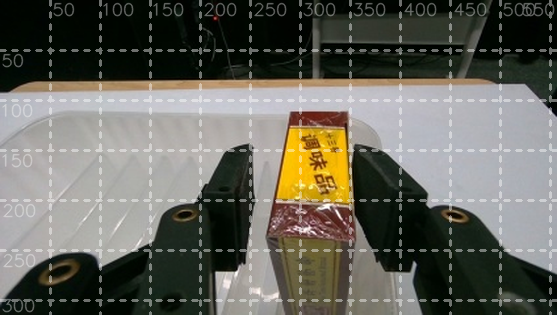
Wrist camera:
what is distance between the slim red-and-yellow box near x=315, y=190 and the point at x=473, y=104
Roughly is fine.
~32 cm
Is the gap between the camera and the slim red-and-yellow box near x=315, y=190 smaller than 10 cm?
yes
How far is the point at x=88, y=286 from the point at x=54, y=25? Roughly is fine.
The distance is about 153 cm.
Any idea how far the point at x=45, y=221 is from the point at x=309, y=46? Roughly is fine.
My estimate is 178 cm.
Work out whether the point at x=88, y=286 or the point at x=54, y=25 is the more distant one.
The point at x=54, y=25 is deeper.
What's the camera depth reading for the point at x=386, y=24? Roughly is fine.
Close to 145 cm.
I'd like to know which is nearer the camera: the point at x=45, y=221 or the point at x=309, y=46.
The point at x=45, y=221, by the look of it.
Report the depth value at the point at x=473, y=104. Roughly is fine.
The camera is 31 cm from the point at x=473, y=104.
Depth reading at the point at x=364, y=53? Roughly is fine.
191 cm, roughly.
